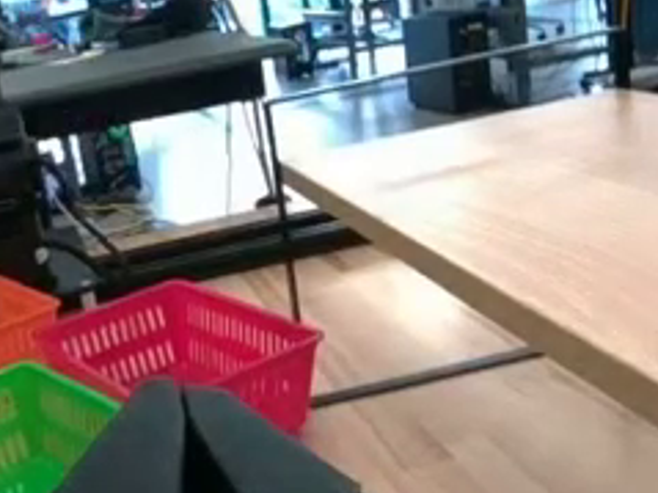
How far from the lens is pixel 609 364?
24.5 centimetres

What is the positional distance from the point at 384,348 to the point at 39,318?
22.7cm

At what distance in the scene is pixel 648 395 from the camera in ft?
0.760

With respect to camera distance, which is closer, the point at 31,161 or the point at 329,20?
the point at 31,161

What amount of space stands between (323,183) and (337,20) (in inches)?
160.53

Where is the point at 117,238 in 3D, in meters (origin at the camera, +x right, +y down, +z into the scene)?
(-0.210, -0.008, 0.872)

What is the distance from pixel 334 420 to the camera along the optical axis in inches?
20.36

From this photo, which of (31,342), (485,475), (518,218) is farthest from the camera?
(31,342)

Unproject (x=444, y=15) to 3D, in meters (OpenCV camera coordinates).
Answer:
(0.486, -1.035, 4.258)

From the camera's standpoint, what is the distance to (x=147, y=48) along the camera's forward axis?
1524mm

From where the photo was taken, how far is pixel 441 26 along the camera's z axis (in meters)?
4.287

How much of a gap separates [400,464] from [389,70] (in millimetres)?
4082

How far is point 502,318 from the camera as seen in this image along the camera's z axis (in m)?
0.284

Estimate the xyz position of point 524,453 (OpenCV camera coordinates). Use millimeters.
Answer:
(92, 102, 473)

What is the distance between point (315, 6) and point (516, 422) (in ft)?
13.375

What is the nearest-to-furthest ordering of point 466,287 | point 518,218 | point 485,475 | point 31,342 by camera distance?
point 466,287
point 518,218
point 485,475
point 31,342

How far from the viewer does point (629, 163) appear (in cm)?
41.4

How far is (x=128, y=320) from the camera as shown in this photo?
1.913 ft

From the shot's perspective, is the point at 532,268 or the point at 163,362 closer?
the point at 532,268

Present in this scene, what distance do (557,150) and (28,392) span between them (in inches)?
11.77

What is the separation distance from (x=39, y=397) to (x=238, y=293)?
27.9 cm

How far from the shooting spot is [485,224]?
1.157 ft
